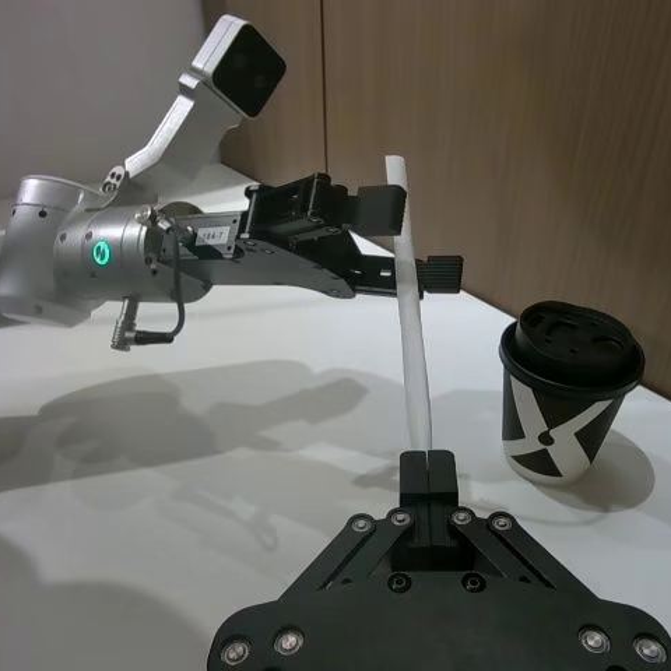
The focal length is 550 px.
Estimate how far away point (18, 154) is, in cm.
85.0
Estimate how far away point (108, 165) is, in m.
0.937
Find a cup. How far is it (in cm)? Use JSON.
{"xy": [573, 362], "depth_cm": 32.2}
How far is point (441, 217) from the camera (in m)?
0.620
